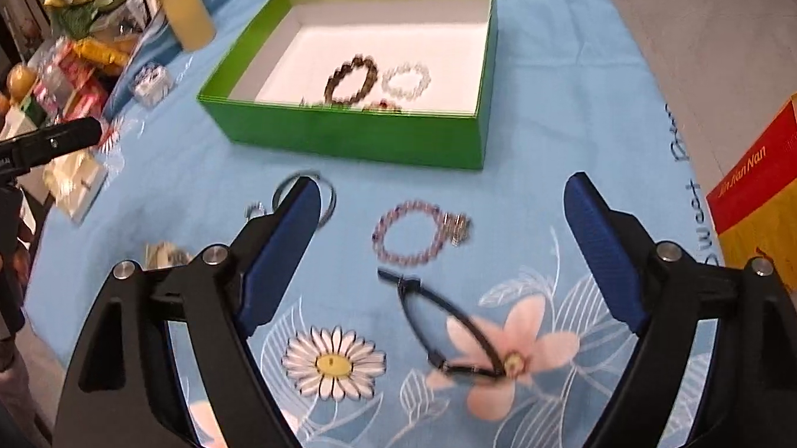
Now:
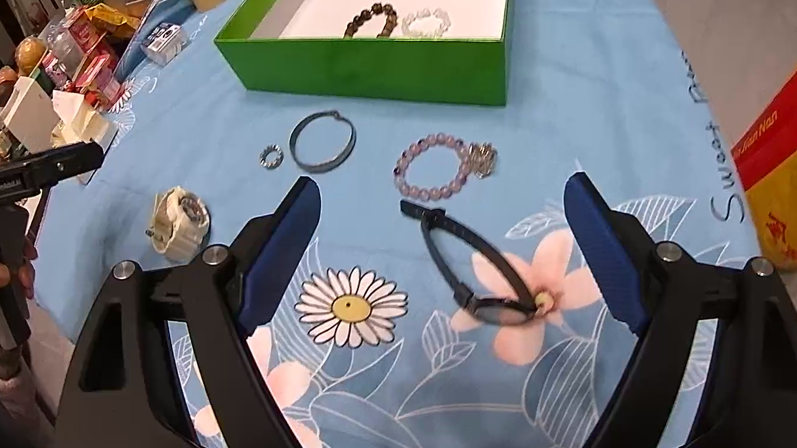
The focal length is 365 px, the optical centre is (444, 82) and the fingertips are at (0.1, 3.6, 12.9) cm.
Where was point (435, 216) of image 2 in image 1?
[410, 285]
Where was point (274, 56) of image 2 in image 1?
[256, 112]
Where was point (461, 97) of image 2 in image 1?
[439, 160]
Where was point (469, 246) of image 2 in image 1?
[443, 312]
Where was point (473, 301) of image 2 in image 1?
[445, 366]
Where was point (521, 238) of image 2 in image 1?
[493, 305]
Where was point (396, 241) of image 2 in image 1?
[374, 304]
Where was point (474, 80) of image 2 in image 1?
[452, 144]
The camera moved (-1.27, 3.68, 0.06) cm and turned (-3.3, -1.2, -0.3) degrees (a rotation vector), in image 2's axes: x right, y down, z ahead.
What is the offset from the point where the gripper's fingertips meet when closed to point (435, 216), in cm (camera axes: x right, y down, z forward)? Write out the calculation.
Same point in image 1: (410, 285)
Lens distortion: too large to triangulate
Depth: about 23.1 cm
Right of the camera: about -0.6 cm
Down from the camera: about 8.9 cm
Offset = (right, down, depth) - fingertips = (-0.6, 8.9, 23.1) - (0.1, 3.6, 12.9) = (-0.7, 5.3, 10.2) cm
Would closing now pinch that exact spot? no
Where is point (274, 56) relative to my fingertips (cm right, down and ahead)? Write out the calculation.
Same point in image 1: (256, 112)
Lens distortion: too large to triangulate
Depth: about 29.9 cm
Right of the camera: about -15.2 cm
Down from the camera: about -2.3 cm
Offset = (right, down, depth) - fingertips = (-15.2, -2.3, 29.9) - (0.1, 3.6, 12.9) = (-15.3, -5.9, 17.0) cm
Would closing now pinch that exact spot? no
